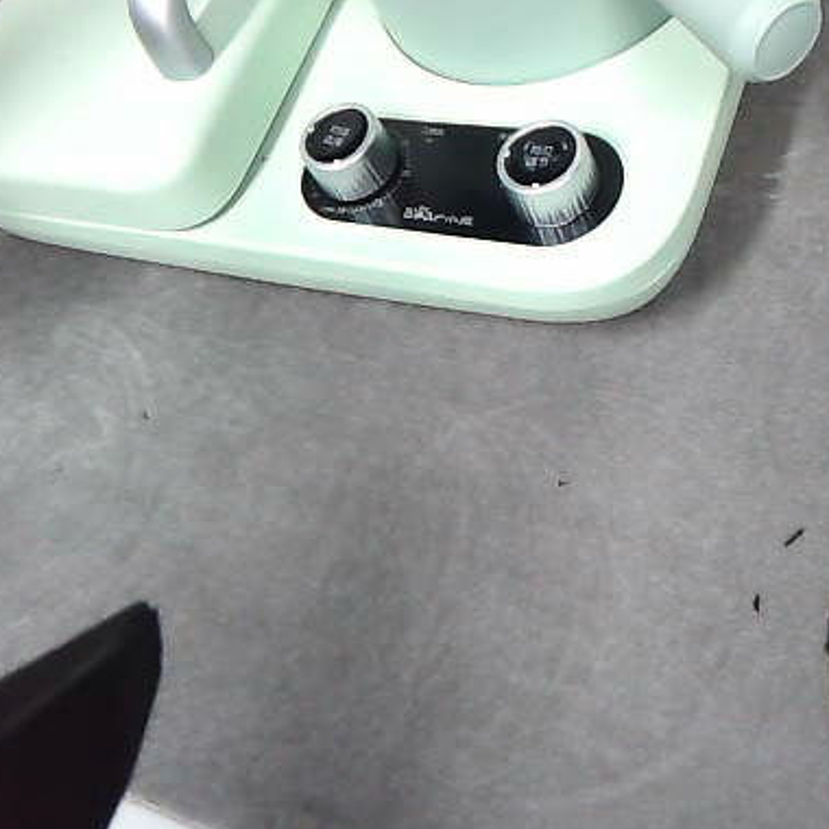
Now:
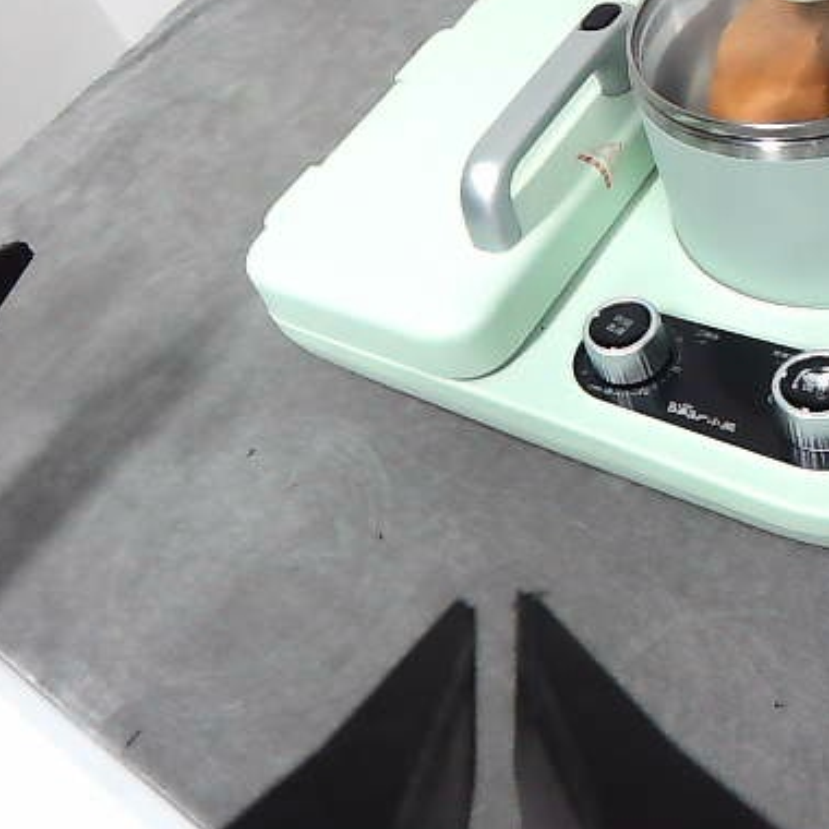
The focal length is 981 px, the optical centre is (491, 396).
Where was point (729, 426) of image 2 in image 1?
[467, 220]
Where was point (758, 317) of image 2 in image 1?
[479, 103]
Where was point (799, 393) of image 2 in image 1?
[525, 170]
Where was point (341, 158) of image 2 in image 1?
[5, 11]
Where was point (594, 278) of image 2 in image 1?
[308, 93]
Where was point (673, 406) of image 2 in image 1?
[409, 212]
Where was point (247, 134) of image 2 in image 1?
out of view
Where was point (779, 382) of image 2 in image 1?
[504, 163]
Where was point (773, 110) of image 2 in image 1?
out of view
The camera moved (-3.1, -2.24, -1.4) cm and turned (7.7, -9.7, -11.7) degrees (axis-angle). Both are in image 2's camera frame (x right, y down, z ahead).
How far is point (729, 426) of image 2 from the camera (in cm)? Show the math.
In image 1: (467, 220)
Lens distortion: small
Corrected for the turn = (467, 220) rotated by (-7.7, 9.7, 11.7) degrees = (655, 367)
Parallax in x = 655 - 729 = -74 px
Pixels from centre = 655 - 491 = 164 px
Depth = (focal length * move right - pixels from centre * move ahead) / parallax = (981 * (-3.1) - 164 * (-1.4)) / (-74) = (-3041.1 - (-229.6)) / (-74) = -2811.5 / (-74) = 38.0 cm
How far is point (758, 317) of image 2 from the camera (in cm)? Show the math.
In image 1: (479, 103)
Lens distortion: small
Corrected for the turn = (479, 103) rotated by (-7.7, 9.7, 11.7) degrees = (689, 258)
Parallax in x = 689 - 758 = -69 px
Pixels from centre = 689 - 491 = 198 px
Depth = (focal length * move right - pixels from centre * move ahead) / parallax = (981 * (-3.1) - 198 * (-1.4)) / (-69) = (-3041.1 - (-277.2)) / (-69) = -2763.9 / (-69) = 40.1 cm
